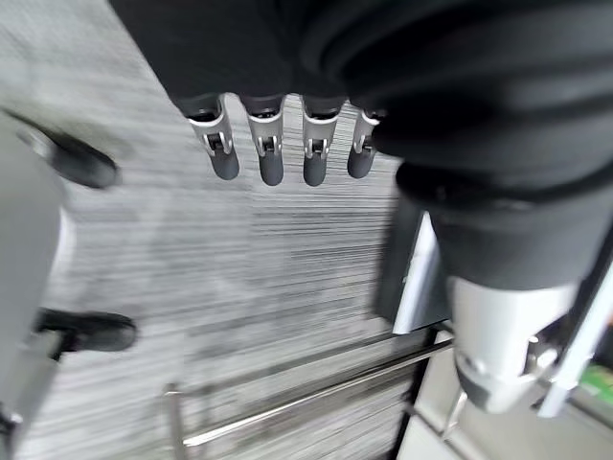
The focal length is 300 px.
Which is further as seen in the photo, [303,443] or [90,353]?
[303,443]

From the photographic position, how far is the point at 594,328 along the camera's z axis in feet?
1.922

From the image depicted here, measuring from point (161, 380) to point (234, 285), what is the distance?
0.923ft

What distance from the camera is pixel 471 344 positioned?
0.225 feet

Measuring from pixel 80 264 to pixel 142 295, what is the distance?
12.2 centimetres

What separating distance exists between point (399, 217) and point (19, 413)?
87.6cm

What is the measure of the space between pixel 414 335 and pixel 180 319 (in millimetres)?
889

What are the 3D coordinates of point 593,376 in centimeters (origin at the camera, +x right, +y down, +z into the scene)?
(60.7, 28.1, 64.9)

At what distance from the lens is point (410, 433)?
4.758ft

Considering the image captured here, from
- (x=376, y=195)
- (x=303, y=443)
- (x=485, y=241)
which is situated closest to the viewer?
(x=485, y=241)

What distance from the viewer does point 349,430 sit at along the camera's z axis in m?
1.204

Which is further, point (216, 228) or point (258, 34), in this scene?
point (216, 228)

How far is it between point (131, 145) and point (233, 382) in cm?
62.9

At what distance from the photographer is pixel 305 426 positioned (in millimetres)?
1051

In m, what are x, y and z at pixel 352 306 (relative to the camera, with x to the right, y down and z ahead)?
(0.125, 0.189, 0.954)

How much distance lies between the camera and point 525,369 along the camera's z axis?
6.5cm

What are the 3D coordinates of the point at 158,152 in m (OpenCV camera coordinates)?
(-0.283, -0.172, 0.551)

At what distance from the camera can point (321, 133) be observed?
157 millimetres

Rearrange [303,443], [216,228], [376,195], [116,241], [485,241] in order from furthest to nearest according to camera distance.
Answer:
[303,443], [376,195], [216,228], [116,241], [485,241]

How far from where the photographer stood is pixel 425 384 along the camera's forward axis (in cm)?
133.0

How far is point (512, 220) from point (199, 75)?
3.06 inches

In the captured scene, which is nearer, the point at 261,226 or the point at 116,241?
the point at 116,241

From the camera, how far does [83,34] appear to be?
44.9cm
